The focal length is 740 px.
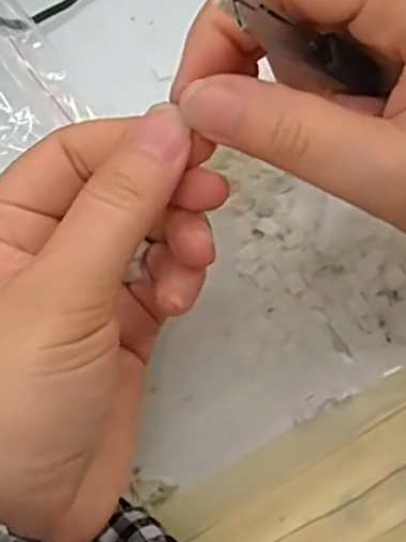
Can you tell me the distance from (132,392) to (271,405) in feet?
0.181

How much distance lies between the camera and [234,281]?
257 millimetres

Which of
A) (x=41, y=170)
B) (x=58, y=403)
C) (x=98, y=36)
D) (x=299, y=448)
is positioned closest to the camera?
(x=58, y=403)

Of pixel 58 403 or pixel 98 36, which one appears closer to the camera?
pixel 58 403

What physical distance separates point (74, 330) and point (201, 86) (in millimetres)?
67

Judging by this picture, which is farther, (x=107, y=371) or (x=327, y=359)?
(x=327, y=359)

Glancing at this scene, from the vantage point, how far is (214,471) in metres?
0.243

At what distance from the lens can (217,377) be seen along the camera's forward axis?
0.251 meters

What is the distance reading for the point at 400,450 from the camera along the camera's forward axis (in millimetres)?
245

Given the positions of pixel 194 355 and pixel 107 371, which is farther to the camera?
pixel 194 355

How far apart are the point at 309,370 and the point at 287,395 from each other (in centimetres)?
1.1

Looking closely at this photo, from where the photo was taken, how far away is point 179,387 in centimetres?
25.0

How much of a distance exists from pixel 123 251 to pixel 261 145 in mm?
43

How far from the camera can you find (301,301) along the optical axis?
256 millimetres

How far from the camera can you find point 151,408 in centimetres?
24.7

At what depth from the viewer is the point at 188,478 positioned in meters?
0.242

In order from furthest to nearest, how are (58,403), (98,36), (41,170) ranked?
1. (98,36)
2. (41,170)
3. (58,403)

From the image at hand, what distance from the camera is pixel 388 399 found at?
0.825ft

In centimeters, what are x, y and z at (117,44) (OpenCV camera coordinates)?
(-3.3, -8.7, 27.7)

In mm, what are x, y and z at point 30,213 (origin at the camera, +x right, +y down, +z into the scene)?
(-47, -16, 200)

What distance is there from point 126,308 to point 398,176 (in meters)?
0.088

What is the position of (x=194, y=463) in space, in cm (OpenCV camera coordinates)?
(-0.3, 6.2, 24.3)

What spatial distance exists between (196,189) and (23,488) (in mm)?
86
